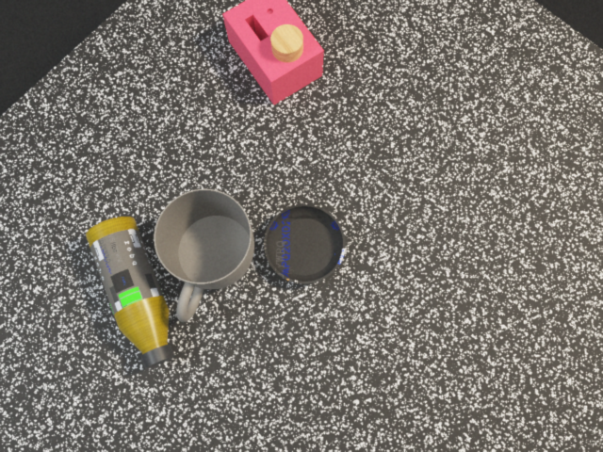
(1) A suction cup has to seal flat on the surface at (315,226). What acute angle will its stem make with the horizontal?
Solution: 89°
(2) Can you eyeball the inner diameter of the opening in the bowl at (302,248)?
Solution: 8.0 cm
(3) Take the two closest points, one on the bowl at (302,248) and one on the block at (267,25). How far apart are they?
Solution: 12.7 cm
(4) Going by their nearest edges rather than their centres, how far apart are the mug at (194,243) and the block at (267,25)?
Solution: 13.6 cm
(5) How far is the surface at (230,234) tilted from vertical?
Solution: 90°
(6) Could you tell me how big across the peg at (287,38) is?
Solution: 3.3 cm
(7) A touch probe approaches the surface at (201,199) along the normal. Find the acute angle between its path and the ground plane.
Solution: 2°
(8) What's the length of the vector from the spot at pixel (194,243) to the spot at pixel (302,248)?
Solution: 11.6 cm
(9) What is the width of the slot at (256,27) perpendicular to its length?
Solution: 1.1 cm
